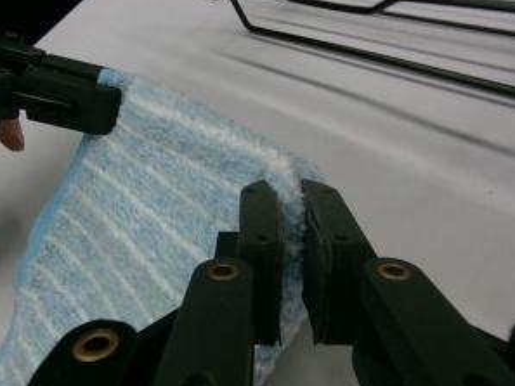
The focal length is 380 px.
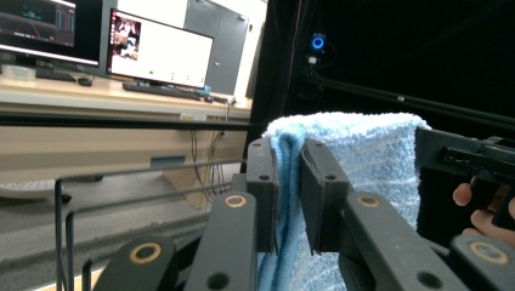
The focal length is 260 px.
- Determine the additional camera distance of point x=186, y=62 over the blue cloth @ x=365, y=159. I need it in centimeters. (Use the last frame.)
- 157.1 cm
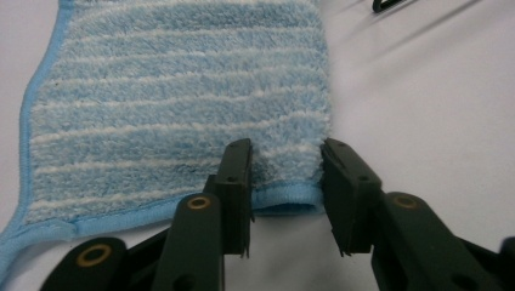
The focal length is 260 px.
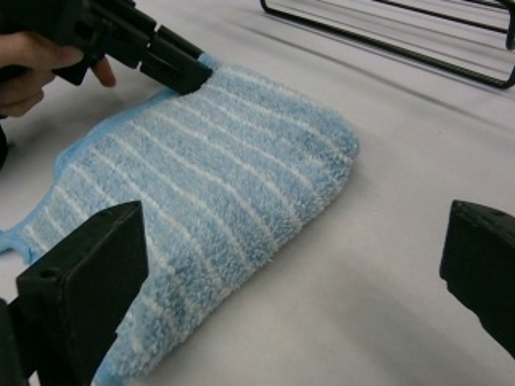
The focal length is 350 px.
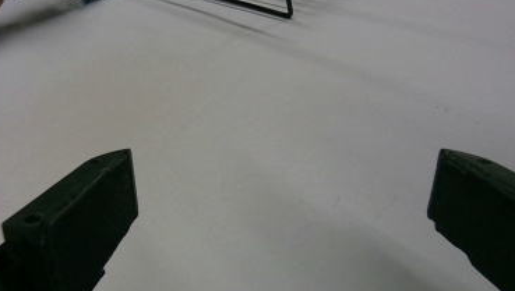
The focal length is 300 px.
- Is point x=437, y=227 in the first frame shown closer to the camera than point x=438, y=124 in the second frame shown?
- Yes
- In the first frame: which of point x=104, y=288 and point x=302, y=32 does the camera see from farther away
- Point x=302, y=32
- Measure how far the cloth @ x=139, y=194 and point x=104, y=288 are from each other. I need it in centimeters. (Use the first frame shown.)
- 4.2 cm
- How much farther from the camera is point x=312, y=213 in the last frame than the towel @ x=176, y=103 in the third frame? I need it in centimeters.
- 3.9 cm
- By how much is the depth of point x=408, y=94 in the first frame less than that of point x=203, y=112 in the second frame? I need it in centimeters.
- 137.6 cm
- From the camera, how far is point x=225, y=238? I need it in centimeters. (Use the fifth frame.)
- 14.5 cm
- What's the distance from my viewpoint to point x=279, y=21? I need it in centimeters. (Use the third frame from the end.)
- 11.9 cm
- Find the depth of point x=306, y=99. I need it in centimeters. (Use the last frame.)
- 19.2 cm
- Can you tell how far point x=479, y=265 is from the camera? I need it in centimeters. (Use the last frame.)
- 7.7 cm
